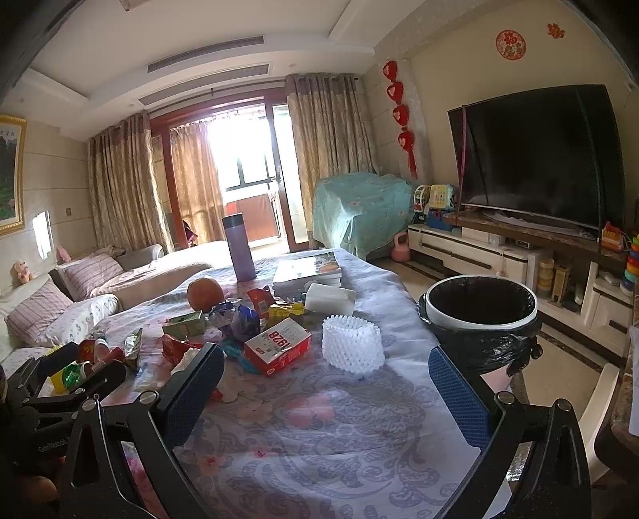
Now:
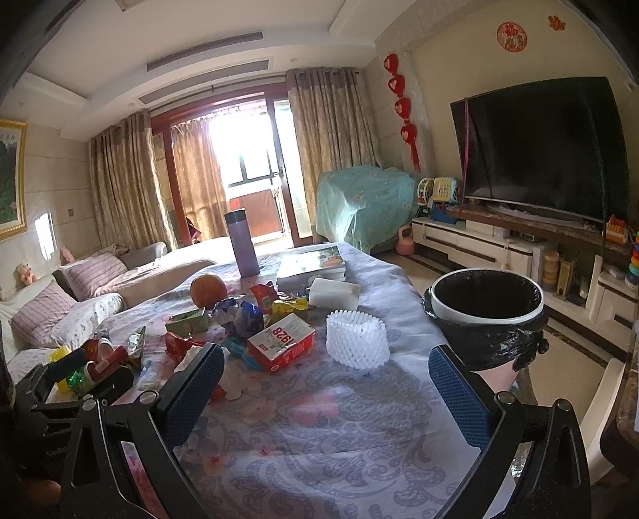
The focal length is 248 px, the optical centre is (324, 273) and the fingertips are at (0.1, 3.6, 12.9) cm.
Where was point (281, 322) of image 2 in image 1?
[278, 326]
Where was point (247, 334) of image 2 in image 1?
[243, 337]
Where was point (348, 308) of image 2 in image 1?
[343, 313]
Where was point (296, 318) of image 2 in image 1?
[292, 322]
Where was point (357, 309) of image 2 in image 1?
[352, 314]
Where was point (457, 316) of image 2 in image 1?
[451, 322]
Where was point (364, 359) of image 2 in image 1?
[359, 364]
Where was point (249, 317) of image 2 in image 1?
[245, 321]
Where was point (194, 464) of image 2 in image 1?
[189, 464]
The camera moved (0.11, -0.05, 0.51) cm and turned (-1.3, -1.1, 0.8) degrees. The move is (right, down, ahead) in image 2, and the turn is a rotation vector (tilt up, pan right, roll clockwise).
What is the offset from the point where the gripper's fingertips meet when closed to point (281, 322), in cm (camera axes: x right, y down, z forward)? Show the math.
In image 1: (278, 326)
Lens distortion: small
With the camera's turn undone = (278, 326) rotated by (1.3, 1.1, -0.8) degrees = (284, 321)
Parallax in x = 284 - 281 = 3 px, too small to triangulate
Depth ≈ 32.3 cm
Right of the camera ≈ -5.7 cm
Down from the camera ≈ 6.5 cm
Offset = (right, down, depth) - fingertips = (-5.7, 6.5, 32.3) - (0.1, 3.6, 12.9) = (-5.8, 2.9, 19.4) cm
Between the fingers? no
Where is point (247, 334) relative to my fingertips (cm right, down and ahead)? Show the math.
In image 1: (243, 337)
Lens distortion: small
With the camera's turn undone = (243, 337) rotated by (1.3, 1.1, -0.8) degrees = (250, 332)
Parallax in x = 250 - 247 = 3 px, too small to triangulate
Depth ≈ 33.7 cm
Right of the camera ≈ -11.1 cm
Down from the camera ≈ 8.7 cm
Offset = (right, down, depth) - fingertips = (-11.1, 8.7, 33.7) - (0.1, 3.6, 12.9) = (-11.2, 5.1, 20.8) cm
Between the fingers? no
